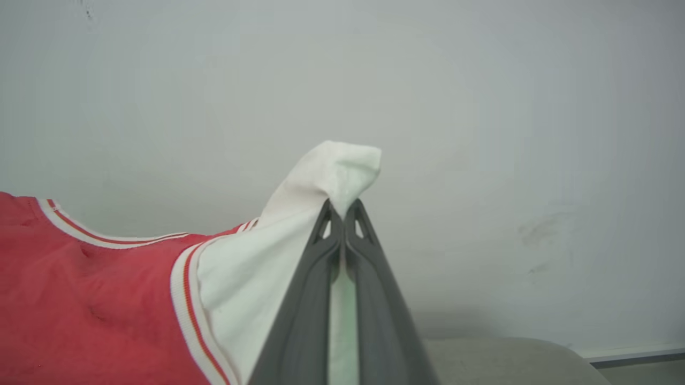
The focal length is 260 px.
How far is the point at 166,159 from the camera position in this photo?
0.413 meters

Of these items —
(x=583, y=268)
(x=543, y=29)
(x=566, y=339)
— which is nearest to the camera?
(x=543, y=29)

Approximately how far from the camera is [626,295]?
53.0 cm

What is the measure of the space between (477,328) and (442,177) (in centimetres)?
38.8

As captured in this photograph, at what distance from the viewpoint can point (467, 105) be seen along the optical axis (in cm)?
37.6

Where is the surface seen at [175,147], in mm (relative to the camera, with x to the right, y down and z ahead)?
(-260, -67, 406)

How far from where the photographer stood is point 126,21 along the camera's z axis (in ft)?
1.077

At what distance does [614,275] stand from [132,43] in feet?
3.083

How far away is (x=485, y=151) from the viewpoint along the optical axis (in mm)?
404

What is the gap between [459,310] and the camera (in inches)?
21.79

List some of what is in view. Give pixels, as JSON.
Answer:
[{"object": "jersey", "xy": [86, 304]}]

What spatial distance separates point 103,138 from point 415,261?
1.873 ft

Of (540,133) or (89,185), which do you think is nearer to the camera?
(540,133)

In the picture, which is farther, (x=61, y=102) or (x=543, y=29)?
(x=61, y=102)

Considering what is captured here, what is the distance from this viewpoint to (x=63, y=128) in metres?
0.392

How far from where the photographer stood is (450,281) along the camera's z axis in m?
0.517

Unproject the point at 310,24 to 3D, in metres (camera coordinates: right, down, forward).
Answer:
(-0.039, -0.215, 0.334)

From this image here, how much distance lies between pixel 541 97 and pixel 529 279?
357 mm
